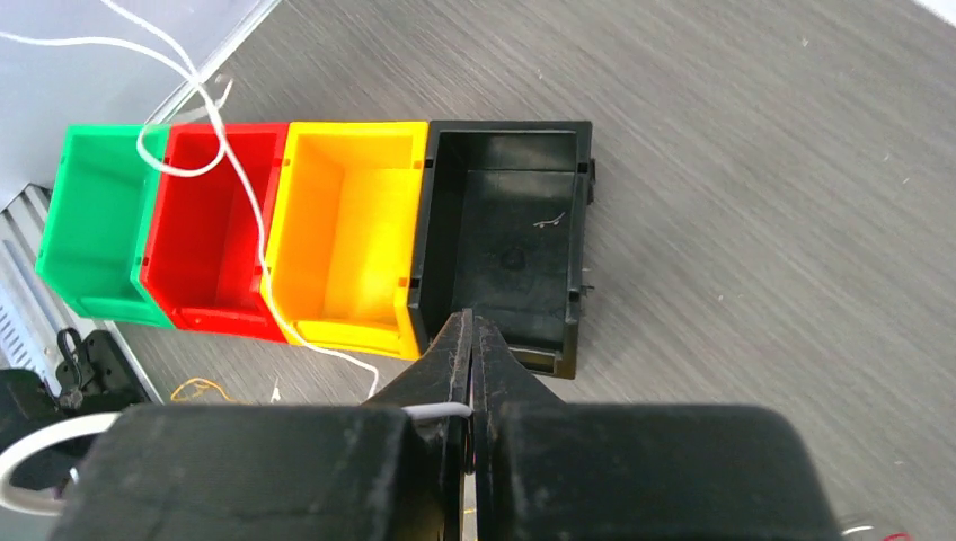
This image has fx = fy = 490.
Q: If I add a logo on one half, which half makes it overlap the part of the red bin seen at column 201, row 276, left or right?
A: left
Q: To centre the red bin seen at column 201, row 276, which direction would be counterproductive to pan, right or left?
A: right
